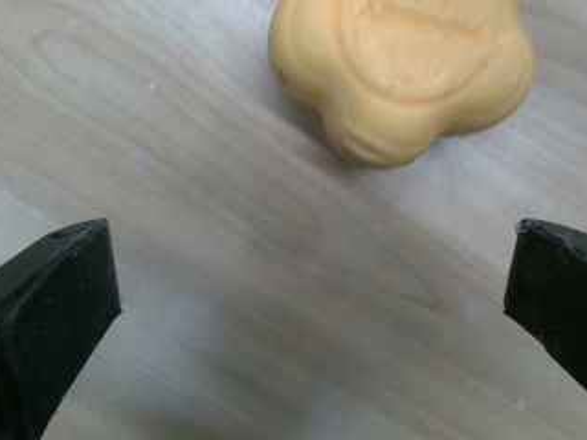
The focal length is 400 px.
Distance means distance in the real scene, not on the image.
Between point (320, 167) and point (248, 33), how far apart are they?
0.149 ft

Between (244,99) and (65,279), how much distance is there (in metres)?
0.075

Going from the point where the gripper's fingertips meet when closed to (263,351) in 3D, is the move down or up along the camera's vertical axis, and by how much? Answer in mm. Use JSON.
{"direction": "down", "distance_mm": 38}

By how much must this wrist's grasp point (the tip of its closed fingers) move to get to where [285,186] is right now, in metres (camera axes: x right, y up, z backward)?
(-0.010, 0.017, -0.014)

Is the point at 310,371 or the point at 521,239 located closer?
the point at 521,239

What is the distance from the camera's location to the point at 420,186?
12.7cm

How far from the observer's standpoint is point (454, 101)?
0.090 metres

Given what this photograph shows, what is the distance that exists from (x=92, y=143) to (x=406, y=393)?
0.433 ft

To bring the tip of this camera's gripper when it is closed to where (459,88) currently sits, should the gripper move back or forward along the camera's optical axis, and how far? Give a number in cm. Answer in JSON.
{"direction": "back", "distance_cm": 2.3}

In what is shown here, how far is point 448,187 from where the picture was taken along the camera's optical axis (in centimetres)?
12.7

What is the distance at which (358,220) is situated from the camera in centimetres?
12.8

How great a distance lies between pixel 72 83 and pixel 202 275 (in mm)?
72

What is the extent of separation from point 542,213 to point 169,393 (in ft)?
0.451

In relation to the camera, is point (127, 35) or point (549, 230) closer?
point (549, 230)

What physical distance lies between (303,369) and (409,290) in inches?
1.75

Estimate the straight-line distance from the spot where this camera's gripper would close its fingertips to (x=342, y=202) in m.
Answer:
0.020

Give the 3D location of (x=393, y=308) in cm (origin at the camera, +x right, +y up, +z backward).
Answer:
(3.3, -3.0, -13.3)

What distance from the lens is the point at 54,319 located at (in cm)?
6.6

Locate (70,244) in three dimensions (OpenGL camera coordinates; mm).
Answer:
(-41, -5, -73)

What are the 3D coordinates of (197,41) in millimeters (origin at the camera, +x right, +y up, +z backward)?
(-29, 54, -119)

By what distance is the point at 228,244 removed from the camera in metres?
0.129

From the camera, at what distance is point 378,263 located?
130 millimetres

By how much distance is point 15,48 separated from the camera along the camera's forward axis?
0.391ft

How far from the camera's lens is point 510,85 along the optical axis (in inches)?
3.57
